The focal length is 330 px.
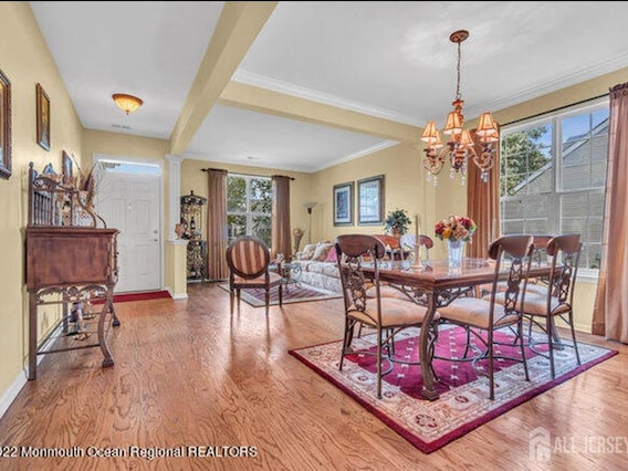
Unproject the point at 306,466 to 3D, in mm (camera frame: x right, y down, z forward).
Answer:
(-29, 988, 1405)

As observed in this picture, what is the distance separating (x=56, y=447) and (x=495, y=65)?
407cm

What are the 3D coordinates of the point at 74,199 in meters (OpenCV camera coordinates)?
(-2.08, -0.31, 2.93)

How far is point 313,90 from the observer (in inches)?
141

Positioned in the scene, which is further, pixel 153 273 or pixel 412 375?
pixel 153 273

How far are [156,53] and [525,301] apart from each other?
345 cm

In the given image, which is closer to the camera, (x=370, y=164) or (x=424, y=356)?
(x=424, y=356)

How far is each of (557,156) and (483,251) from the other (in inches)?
50.5

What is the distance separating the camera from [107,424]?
5.69 ft

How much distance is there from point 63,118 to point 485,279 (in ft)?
13.9

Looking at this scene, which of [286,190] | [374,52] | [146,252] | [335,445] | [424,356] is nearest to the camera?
[335,445]

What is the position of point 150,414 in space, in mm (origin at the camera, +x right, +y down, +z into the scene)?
(-889, 976, 1822)

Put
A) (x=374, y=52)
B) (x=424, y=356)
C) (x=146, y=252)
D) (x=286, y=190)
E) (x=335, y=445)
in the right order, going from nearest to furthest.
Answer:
1. (x=335, y=445)
2. (x=424, y=356)
3. (x=374, y=52)
4. (x=146, y=252)
5. (x=286, y=190)

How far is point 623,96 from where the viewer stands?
2819 mm

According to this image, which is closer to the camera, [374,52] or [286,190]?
[374,52]

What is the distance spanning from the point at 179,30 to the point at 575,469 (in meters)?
2.45

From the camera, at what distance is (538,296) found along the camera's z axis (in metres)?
2.48

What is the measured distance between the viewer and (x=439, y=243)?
4.67 m

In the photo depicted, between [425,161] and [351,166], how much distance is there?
11.8 ft

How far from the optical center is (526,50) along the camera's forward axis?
2543mm

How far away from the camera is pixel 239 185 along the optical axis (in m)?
7.50

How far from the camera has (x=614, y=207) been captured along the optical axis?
2883mm

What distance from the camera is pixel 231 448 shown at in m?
1.53
